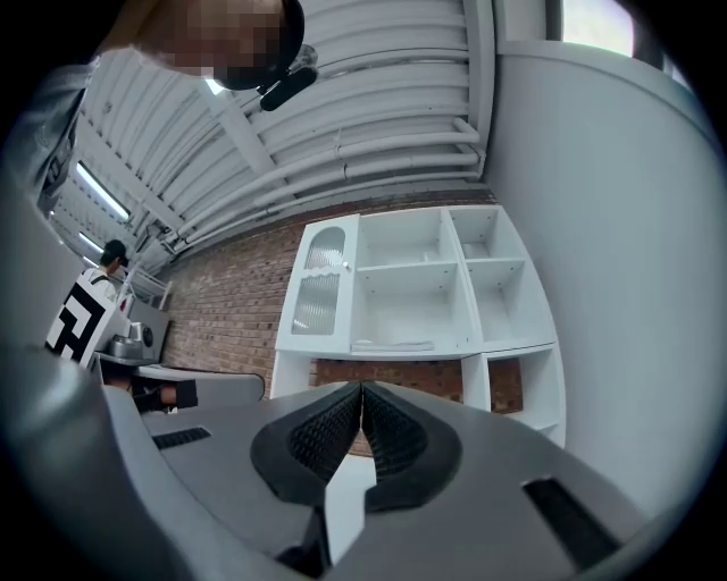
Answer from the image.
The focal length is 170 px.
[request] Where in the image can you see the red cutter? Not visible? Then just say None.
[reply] None
[request] Does the camera see the red brick wall @ 227,306 from a shorter distance than the spot at 392,338? Not visible? Then just say None.
[reply] Nope.
[request] Distance to the spot at 231,247 exceeds distance to the spot at 477,207 by how much?
[reply] 93.8cm.
